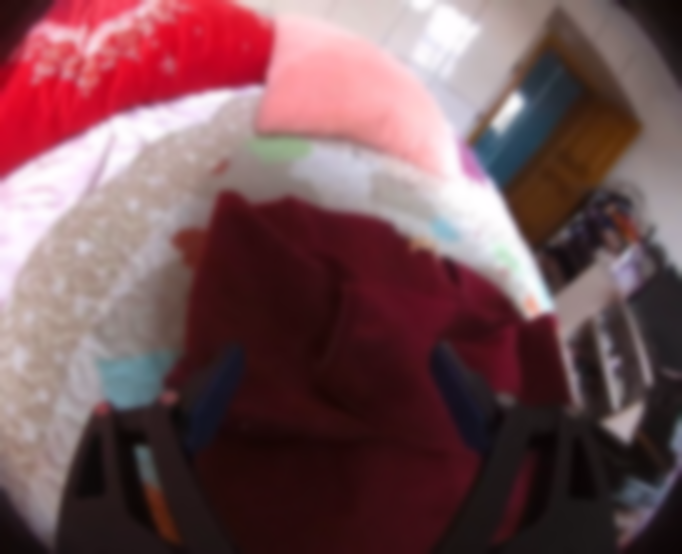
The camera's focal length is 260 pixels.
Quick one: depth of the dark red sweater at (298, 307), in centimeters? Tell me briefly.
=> About 15.6 cm.
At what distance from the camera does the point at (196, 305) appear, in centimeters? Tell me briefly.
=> 13.4 cm.
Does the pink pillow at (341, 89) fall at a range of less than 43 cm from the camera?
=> Yes.
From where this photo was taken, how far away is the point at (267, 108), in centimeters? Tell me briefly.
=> That's 27.3 cm.
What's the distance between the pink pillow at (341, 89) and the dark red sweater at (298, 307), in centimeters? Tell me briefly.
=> Estimated: 30.7 cm.
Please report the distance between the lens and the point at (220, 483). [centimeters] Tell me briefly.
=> 9.3 cm.
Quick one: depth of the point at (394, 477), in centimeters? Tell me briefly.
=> Roughly 12.5 cm from the viewpoint.
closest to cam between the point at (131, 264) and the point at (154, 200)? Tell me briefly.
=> The point at (131, 264), by the look of it.
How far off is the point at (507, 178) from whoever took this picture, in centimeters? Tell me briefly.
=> The camera is 261.3 cm from the point at (507, 178).
